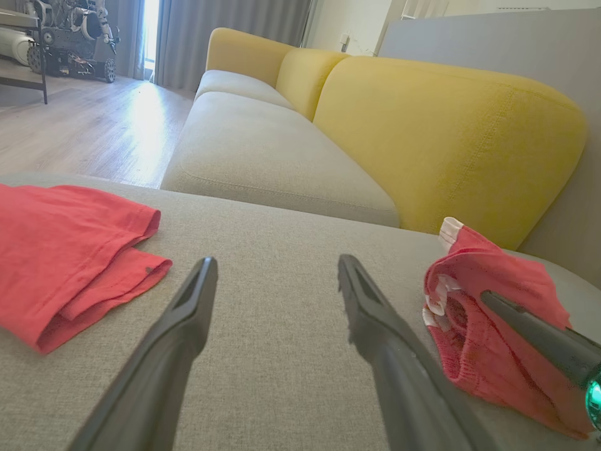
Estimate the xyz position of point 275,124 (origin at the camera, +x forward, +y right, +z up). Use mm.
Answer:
(1072, -89, 350)

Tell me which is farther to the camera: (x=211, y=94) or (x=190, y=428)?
(x=211, y=94)

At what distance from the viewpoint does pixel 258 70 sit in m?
2.628

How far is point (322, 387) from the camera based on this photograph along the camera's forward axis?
223mm

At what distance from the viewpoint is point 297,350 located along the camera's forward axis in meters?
0.243

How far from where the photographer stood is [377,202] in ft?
2.498

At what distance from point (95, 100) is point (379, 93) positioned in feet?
6.638

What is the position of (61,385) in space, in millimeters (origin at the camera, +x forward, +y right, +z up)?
(169, -148, -99)

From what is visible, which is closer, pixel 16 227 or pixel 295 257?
pixel 16 227

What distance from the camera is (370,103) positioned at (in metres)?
1.098

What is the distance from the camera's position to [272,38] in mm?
3295

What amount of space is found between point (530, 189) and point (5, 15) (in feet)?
7.446

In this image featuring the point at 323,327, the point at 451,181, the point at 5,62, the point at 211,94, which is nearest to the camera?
the point at 323,327

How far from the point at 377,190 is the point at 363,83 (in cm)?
56.6

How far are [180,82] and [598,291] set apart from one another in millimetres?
3668

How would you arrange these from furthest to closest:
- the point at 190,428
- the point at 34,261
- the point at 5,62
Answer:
the point at 5,62 → the point at 34,261 → the point at 190,428

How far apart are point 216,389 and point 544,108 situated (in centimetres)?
79.8

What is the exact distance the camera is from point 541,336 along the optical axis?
214 millimetres

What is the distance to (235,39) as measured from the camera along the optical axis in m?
2.550

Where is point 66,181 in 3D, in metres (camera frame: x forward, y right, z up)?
(0.399, -0.326, 0.063)

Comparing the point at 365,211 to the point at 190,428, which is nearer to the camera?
the point at 190,428

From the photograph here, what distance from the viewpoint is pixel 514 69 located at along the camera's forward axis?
38.00 inches

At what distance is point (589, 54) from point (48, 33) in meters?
3.376
